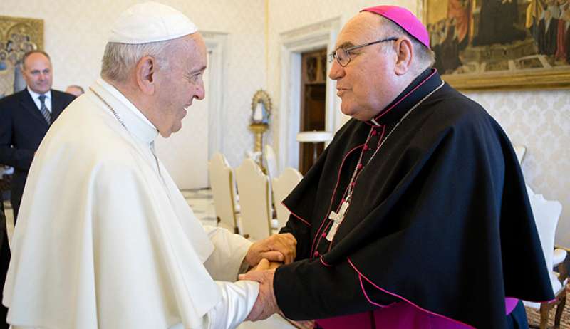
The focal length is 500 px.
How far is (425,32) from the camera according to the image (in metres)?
1.71

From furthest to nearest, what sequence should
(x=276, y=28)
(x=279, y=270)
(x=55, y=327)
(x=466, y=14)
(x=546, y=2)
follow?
1. (x=276, y=28)
2. (x=466, y=14)
3. (x=546, y=2)
4. (x=279, y=270)
5. (x=55, y=327)

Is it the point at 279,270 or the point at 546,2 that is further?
the point at 546,2

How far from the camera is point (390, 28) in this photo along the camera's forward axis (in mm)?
1655

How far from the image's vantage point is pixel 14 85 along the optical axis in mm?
7605

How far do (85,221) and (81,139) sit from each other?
0.22 meters

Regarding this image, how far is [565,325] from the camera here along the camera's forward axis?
11.4 feet

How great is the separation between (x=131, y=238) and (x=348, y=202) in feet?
2.58

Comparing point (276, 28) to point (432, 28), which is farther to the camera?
point (276, 28)

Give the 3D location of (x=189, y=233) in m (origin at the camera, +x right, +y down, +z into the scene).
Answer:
(-0.34, 0.24, 1.76)

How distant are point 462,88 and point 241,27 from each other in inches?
201

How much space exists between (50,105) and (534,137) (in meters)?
4.45

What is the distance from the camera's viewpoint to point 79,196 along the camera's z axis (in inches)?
50.6

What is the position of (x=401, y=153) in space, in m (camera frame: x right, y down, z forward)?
(0.37, -0.03, 1.57)

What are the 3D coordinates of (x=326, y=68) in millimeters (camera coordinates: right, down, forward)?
(681, -1565, 8125)

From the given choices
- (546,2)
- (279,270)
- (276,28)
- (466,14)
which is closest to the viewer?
(279,270)

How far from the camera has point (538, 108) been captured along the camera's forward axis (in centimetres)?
484

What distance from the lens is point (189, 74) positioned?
1.53 meters

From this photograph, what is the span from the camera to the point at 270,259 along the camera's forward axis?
1.94 metres

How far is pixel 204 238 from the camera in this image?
1829 mm

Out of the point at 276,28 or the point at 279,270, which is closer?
the point at 279,270

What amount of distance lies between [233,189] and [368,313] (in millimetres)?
3145

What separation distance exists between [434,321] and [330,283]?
13.4 inches
